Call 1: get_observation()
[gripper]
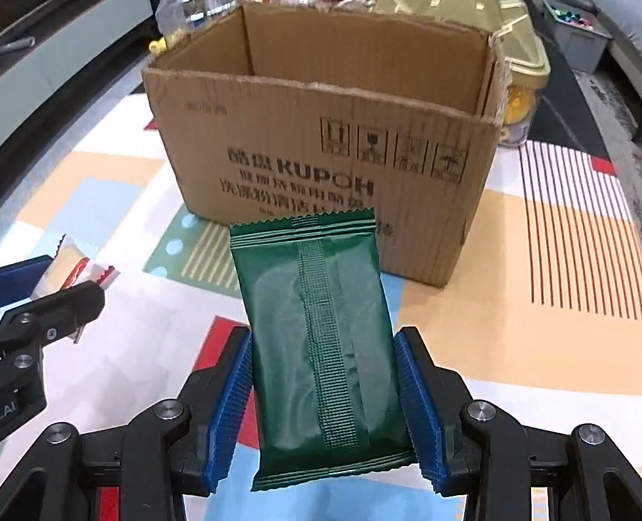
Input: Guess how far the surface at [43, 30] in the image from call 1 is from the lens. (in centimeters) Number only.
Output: 99.2
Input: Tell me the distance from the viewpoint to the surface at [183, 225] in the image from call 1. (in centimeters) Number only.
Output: 34.4
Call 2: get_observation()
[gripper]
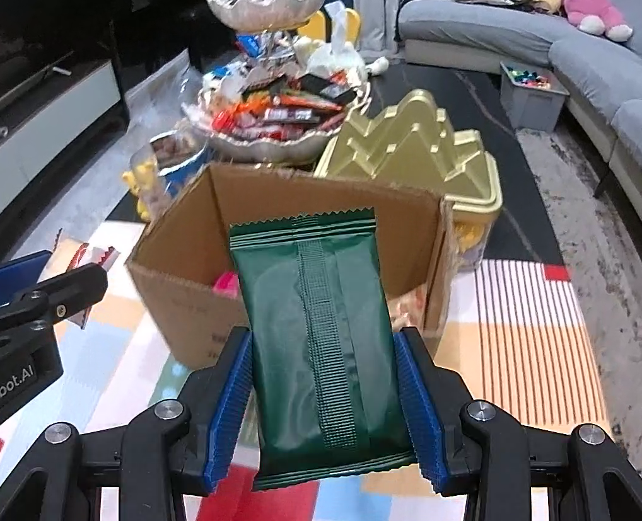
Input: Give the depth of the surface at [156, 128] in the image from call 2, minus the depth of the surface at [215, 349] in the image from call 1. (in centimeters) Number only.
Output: 26.7
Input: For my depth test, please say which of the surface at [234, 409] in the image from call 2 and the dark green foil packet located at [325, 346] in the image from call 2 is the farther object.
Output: dark green foil packet located at [325, 346] in the image from call 2
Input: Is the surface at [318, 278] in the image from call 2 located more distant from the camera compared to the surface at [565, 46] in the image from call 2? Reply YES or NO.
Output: NO
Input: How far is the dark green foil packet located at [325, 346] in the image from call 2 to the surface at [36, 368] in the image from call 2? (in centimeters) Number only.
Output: 8.8
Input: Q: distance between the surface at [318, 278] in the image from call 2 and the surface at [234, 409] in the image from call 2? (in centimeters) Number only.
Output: 5.3
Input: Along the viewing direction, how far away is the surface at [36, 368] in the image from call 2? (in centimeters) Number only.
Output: 8.7
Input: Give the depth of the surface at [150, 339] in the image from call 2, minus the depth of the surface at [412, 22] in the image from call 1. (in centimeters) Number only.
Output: 14.1
